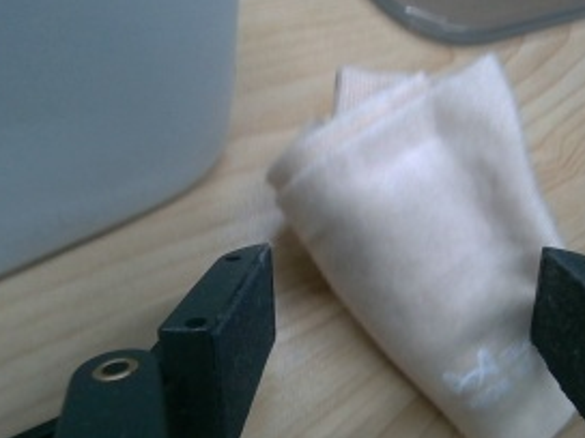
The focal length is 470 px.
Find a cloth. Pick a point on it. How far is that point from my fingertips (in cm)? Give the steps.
Where the fingertips would meet: at (399, 284), depth ≈ 11.4 cm
Cloth: at (420, 241), depth ≈ 9.6 cm
Forward = object depth − fingertip depth = 9.6 − 11.4 = -1.8 cm
Right of the fingertips ≈ 0.3 cm
Down from the fingertips ≈ -1.0 cm
Total distance = √(forward² + right² + down²) = √((-1.8)² + 0.3² + (-1.0)²) = 2.1 cm
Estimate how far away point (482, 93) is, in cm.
9.4
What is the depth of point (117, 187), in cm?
10.9
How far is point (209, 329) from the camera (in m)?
0.067
